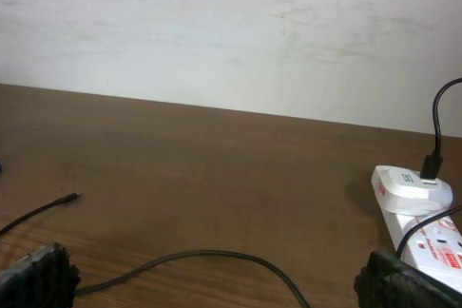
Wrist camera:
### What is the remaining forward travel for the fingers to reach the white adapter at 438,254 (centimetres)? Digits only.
15.0

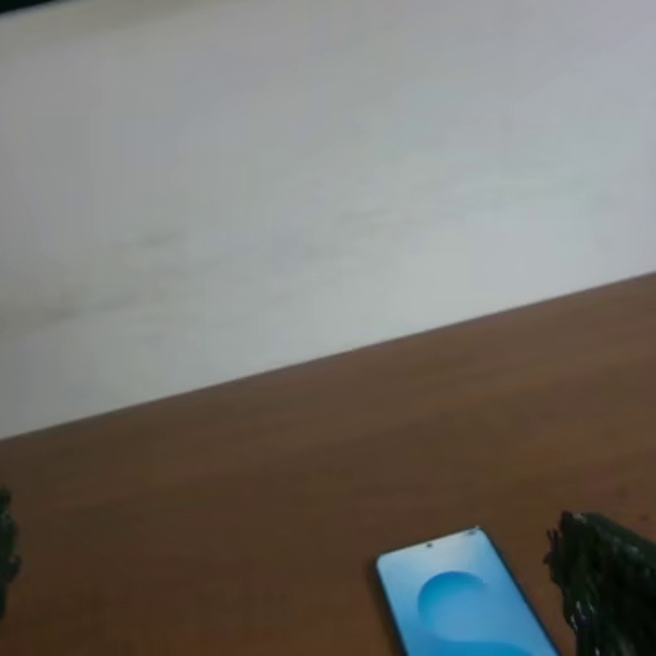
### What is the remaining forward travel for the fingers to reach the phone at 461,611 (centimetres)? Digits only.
15.7

